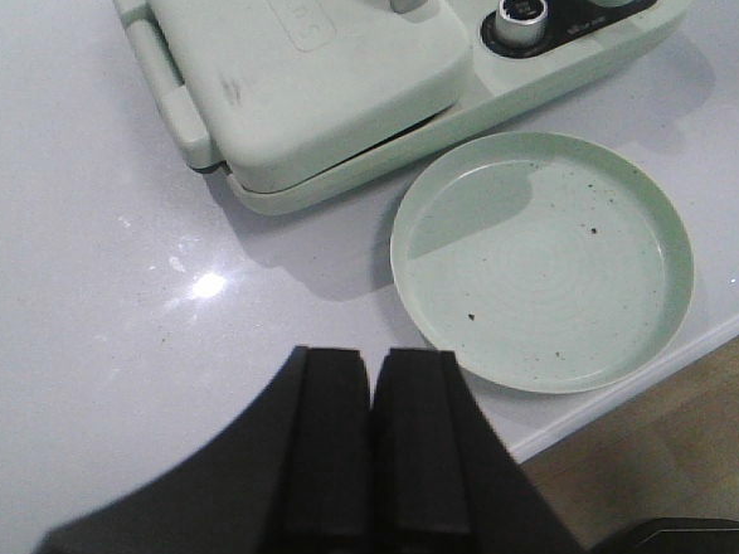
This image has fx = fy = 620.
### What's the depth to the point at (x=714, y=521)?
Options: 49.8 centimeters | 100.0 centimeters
100.0 centimeters

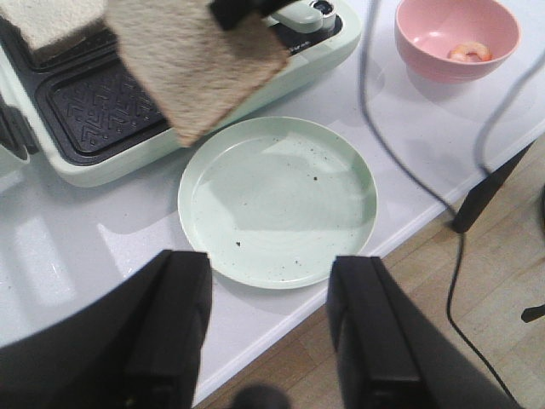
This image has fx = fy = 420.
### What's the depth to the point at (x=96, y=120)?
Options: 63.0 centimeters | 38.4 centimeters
38.4 centimeters

